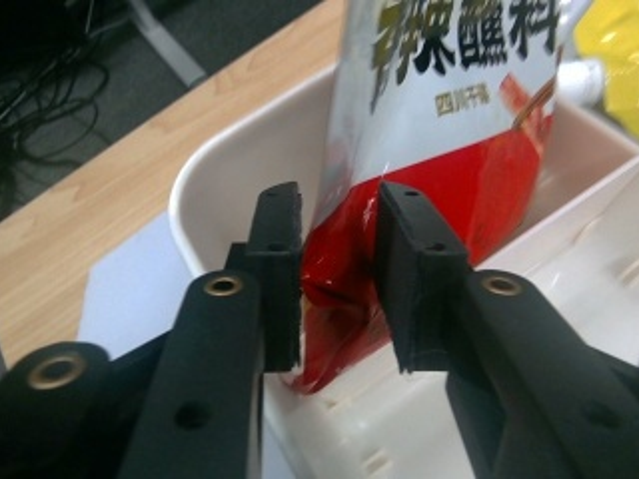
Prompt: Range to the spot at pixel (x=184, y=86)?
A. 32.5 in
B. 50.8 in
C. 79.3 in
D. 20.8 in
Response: B.

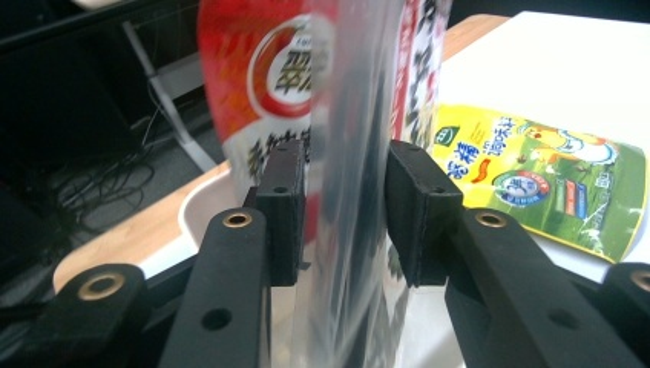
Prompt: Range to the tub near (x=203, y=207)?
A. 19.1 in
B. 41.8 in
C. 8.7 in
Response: C.

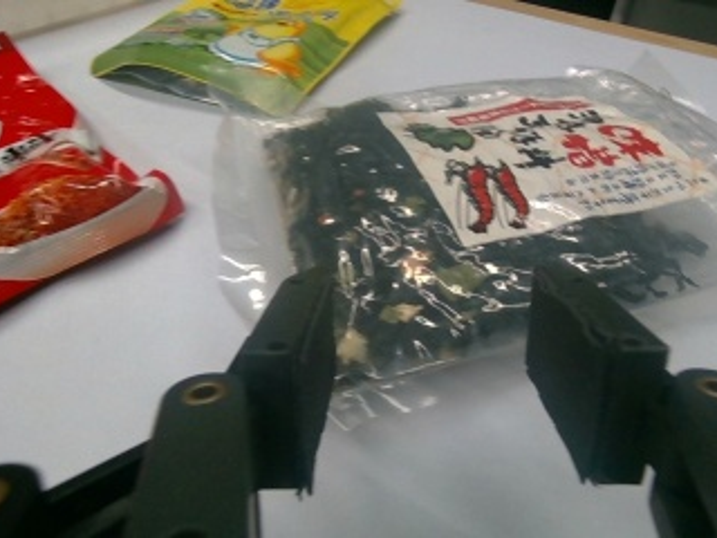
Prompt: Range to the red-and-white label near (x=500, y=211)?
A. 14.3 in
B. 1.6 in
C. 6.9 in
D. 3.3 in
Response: C.

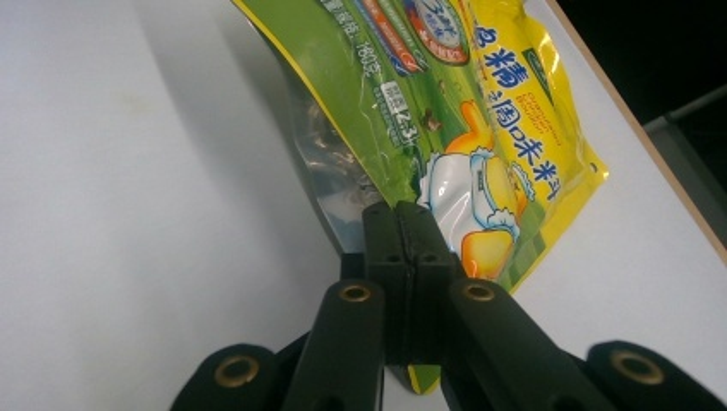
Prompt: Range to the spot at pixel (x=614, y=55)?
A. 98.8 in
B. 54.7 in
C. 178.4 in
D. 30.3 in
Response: B.

